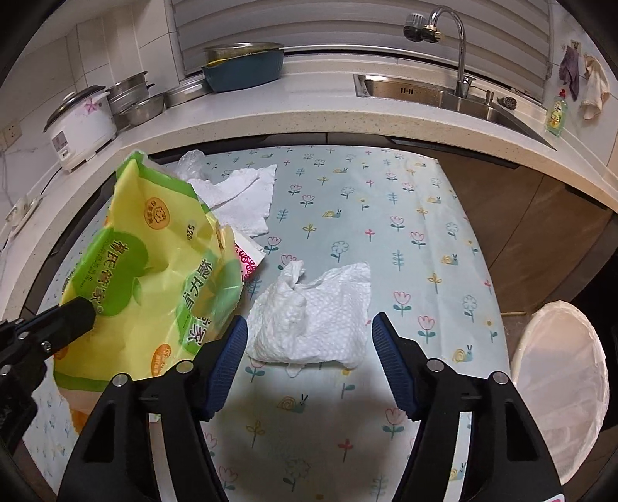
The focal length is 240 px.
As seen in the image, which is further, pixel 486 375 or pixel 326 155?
pixel 326 155

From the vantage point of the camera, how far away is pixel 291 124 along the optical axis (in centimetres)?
36.2

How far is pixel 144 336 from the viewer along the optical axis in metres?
0.106

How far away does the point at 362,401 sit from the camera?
0.472 ft

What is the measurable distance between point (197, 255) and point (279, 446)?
13.8cm

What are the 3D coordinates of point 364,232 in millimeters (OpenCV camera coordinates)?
(55, -29, 244)

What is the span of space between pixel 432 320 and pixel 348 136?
0.332 meters

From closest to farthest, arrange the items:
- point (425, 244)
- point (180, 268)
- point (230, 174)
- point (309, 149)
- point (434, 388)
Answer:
point (434, 388)
point (180, 268)
point (425, 244)
point (230, 174)
point (309, 149)

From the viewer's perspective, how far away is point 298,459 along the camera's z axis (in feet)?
0.394

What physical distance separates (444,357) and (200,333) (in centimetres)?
17.4

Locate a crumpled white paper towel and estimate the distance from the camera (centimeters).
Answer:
(317, 313), 17.0 centimeters

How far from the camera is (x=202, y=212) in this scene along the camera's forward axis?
13.6 centimetres

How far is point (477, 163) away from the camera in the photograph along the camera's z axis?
0.360m

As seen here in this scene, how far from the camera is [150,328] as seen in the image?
11.0 cm

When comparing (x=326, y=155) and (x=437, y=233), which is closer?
(x=437, y=233)

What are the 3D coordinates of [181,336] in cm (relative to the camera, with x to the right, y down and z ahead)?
(-7.2, 4.3, 11.5)

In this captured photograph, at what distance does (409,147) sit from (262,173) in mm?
256

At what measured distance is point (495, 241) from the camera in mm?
506

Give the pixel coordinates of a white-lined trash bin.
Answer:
(560, 394)
